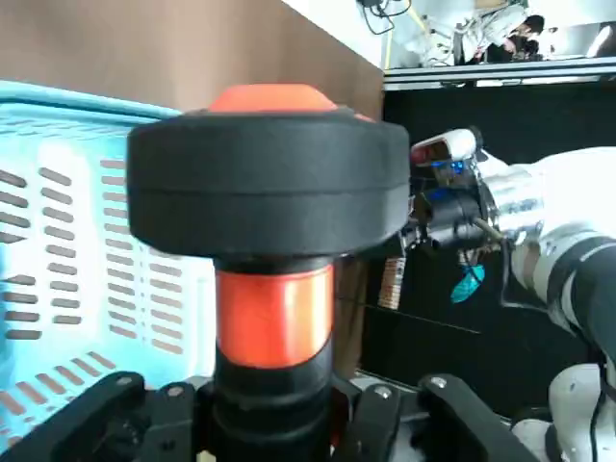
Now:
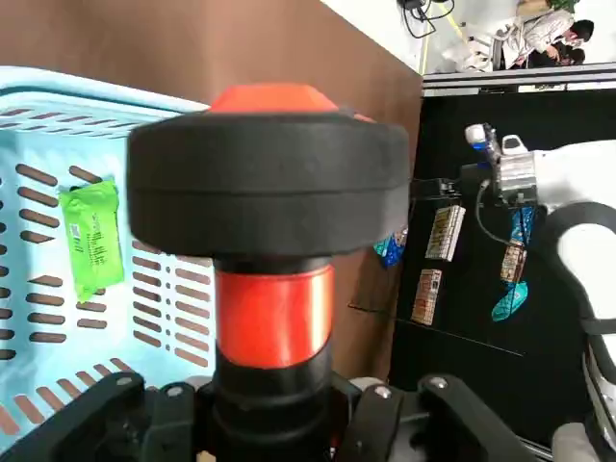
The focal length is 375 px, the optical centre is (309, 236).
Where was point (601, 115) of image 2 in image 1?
[545, 109]
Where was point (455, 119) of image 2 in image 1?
[418, 112]
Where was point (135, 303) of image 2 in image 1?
[109, 298]
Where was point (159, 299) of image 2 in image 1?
[133, 293]
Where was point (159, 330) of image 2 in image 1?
[134, 323]
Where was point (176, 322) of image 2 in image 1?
[151, 315]
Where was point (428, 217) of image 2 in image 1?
hidden
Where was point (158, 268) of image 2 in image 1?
[131, 263]
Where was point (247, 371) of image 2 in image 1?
on the gripper
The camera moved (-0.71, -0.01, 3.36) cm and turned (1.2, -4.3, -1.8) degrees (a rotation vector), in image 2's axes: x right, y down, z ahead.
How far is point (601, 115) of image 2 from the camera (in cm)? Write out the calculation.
Same point in image 1: (545, 109)
Lens distortion: small
With the camera's turn undone = (545, 109) rotated by (-1.2, 4.3, 1.8) degrees = (589, 120)
Disparity in x = 589 − 601 = -12 px
Pixels from centre = 589 − 309 = 280 px
Depth = (focal length × move right − pixels from centre × move ahead) ÷ disparity = (375 × (-0.71) − 280 × 3.36) ÷ (-12) = (-266.25 − 940.8) ÷ (-12) = -1207.05 ÷ (-12) = 100.6 cm
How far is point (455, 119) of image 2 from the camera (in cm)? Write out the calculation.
Same point in image 1: (418, 112)
Lens distortion: small
With the camera's turn undone = (418, 112) rotated by (-1.2, 4.3, 1.8) degrees = (452, 122)
Disparity in x = 452 − 455 = -3 px, too small to triangulate
Estimated depth ≈ 120.8 cm
